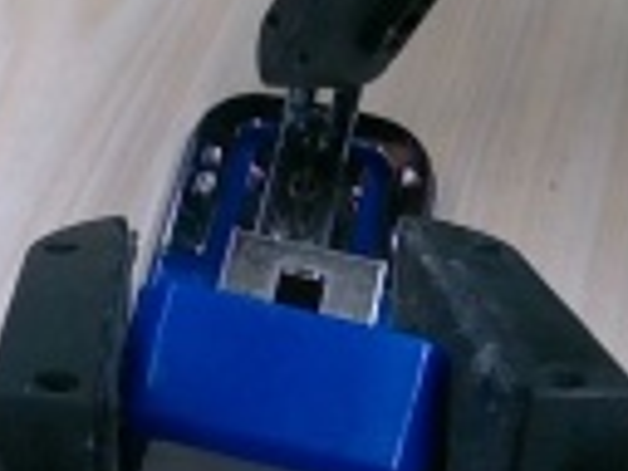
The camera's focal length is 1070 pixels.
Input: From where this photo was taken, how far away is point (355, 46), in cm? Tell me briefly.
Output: The camera sees point (355, 46) at a depth of 21.1 centimetres.
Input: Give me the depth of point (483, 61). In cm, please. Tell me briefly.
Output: The depth at point (483, 61) is 28.3 centimetres.
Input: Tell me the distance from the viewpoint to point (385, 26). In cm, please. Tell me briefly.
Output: The range from the camera to point (385, 26) is 21.1 centimetres.
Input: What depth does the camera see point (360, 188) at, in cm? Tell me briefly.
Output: In camera coordinates, point (360, 188) has a depth of 23.6 centimetres.
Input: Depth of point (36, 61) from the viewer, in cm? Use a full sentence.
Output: From where the picture was taken, point (36, 61) is about 26.5 centimetres away.
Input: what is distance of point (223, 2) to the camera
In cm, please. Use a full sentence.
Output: From the viewpoint of this photo, point (223, 2) is 28.4 centimetres away.
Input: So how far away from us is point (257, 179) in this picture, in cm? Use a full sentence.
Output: Relative to the camera, point (257, 179) sits at a depth of 23.6 centimetres.
